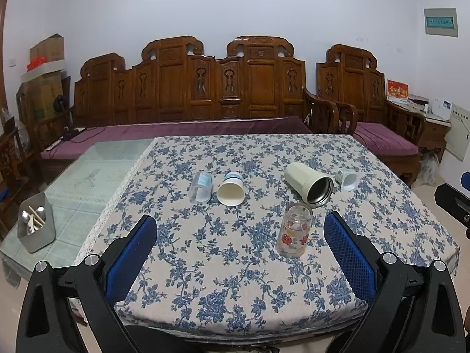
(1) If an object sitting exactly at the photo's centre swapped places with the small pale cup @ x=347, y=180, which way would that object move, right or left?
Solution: Right
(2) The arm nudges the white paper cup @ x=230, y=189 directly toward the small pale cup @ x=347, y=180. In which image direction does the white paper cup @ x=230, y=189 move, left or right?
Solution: Right
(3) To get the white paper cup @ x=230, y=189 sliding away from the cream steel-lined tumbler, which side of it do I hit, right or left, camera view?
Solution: Right
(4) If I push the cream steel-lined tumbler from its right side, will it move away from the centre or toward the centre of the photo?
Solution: Toward the centre
